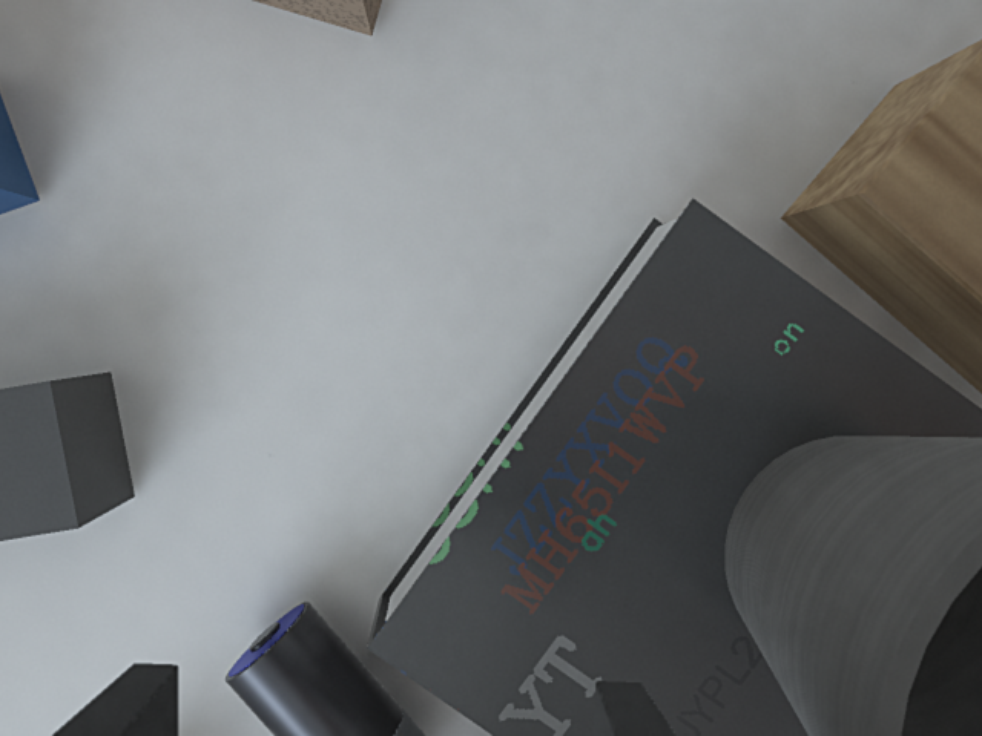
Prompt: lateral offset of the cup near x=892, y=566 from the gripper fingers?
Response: right by 0.066 m

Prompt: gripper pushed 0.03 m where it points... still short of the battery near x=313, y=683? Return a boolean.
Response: true

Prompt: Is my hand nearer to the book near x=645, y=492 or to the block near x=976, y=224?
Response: the book

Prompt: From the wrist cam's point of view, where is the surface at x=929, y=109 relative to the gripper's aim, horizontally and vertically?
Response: right by 0.107 m, then up by 0.107 m

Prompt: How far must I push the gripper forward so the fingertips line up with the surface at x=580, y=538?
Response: 0.051 m

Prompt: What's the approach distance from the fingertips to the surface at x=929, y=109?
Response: 0.048 m

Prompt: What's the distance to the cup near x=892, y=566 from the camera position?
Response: 0.101 m

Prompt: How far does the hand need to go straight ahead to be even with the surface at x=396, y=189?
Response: 0.083 m

